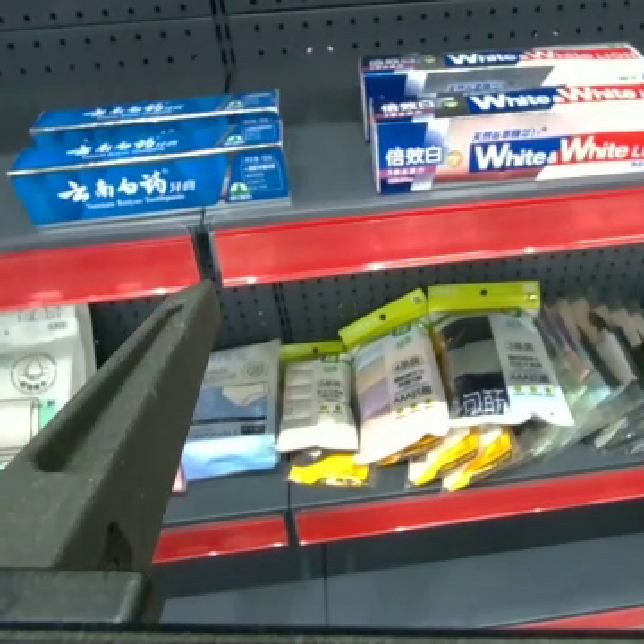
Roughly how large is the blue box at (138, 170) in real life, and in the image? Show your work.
True span ≈ 17.6 cm
Endpoints: (13, 182), (283, 158)
Span in pixels = √((283 − 13)² + (182 − 158)²) = 271 px
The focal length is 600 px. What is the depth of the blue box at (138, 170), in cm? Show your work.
Depth = focal length × true span / span in pixels = 600 × 17.6 / 271 = 39.0 cm
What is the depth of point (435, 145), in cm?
40.3
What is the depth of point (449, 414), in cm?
68.5
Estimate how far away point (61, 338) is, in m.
0.72
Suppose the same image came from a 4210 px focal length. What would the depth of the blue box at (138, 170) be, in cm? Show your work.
Depth = focal length × true span / span in pixels = 4210 × 17.6 / 271 = 273.4 cm
